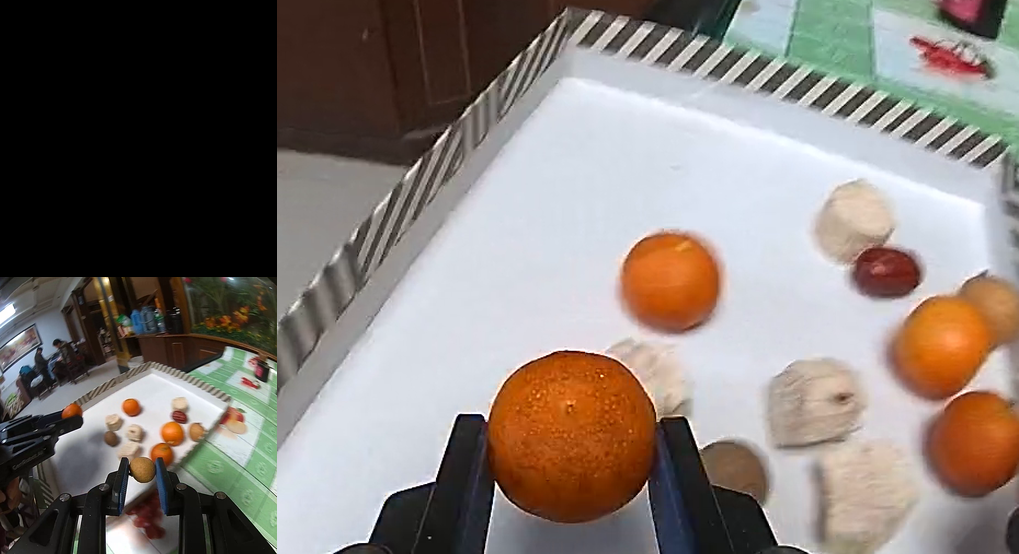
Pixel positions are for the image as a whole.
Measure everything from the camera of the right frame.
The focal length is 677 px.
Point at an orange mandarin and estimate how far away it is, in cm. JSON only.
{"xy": [573, 435], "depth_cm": 10.7}
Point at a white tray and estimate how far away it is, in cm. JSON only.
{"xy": [564, 175], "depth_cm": 26.8}
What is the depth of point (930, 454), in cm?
18.4
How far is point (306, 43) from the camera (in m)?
1.404
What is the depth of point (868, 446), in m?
0.170
